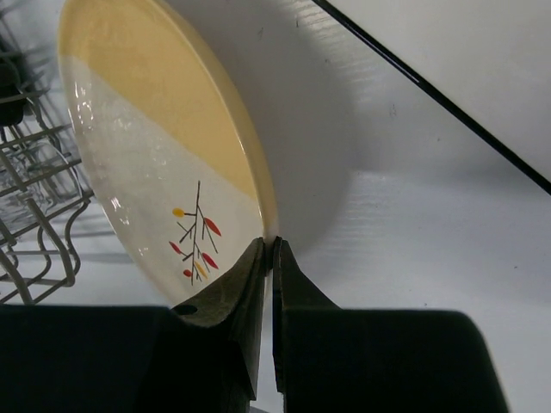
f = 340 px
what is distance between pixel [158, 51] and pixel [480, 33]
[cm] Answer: ~14.7 cm.
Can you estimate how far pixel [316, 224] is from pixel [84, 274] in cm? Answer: ~33.9 cm.
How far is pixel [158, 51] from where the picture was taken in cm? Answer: ~17.5 cm.
